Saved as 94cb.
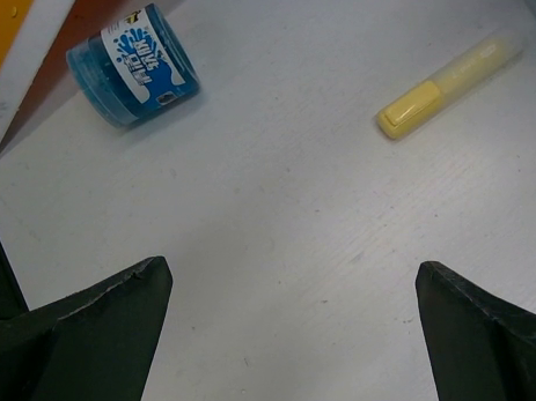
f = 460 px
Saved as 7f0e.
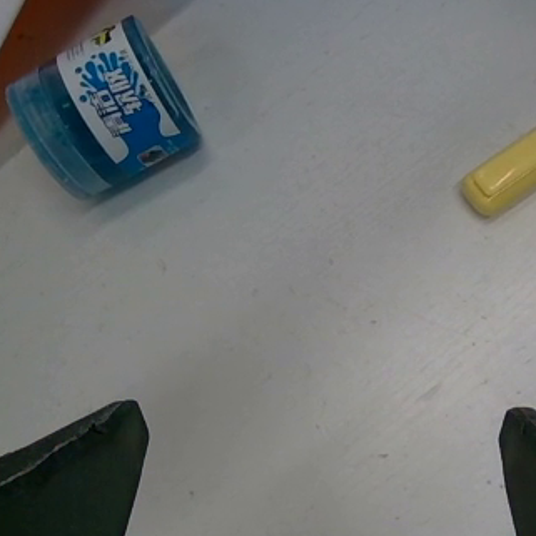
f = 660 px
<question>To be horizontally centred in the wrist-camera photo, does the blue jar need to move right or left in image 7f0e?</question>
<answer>right</answer>
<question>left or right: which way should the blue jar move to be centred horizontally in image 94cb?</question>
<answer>right</answer>
